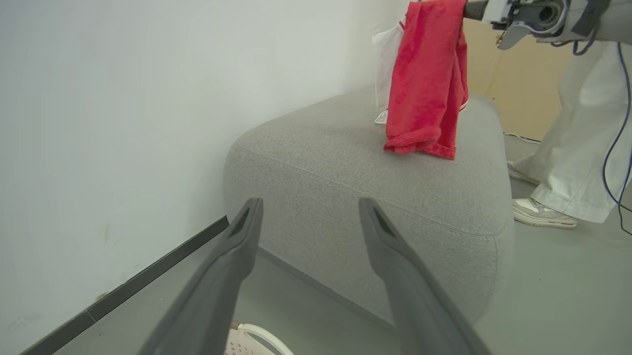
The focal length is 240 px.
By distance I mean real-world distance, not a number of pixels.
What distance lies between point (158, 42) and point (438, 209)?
534 mm

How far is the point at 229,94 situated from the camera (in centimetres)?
57.7

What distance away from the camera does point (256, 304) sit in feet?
1.75

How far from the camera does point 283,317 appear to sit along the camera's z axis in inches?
20.18

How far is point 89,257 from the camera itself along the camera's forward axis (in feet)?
1.41

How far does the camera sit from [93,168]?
393 millimetres

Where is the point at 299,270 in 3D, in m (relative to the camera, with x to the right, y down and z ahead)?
(-0.034, 0.207, 0.500)

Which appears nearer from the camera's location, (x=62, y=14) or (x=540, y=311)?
(x=62, y=14)

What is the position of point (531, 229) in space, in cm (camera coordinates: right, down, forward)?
(73.6, 19.9, 79.4)

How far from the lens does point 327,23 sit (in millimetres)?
789

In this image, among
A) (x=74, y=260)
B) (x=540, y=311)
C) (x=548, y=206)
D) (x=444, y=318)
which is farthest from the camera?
(x=548, y=206)

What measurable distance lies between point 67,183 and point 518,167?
1.37m

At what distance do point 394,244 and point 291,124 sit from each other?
485 millimetres

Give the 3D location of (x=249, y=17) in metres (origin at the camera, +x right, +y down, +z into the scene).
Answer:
(-0.153, -0.355, 0.541)

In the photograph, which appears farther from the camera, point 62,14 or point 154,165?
point 154,165

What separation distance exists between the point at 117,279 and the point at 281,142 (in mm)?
456

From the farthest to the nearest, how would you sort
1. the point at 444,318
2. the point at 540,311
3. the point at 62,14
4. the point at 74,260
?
the point at 540,311
the point at 74,260
the point at 62,14
the point at 444,318

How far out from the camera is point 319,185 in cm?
40.1

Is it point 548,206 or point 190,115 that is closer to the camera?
point 190,115

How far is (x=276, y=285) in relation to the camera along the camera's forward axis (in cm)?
57.9

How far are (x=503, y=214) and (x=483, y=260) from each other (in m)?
0.08

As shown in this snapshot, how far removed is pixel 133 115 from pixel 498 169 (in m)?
0.66

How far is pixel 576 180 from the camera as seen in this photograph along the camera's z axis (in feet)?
2.30
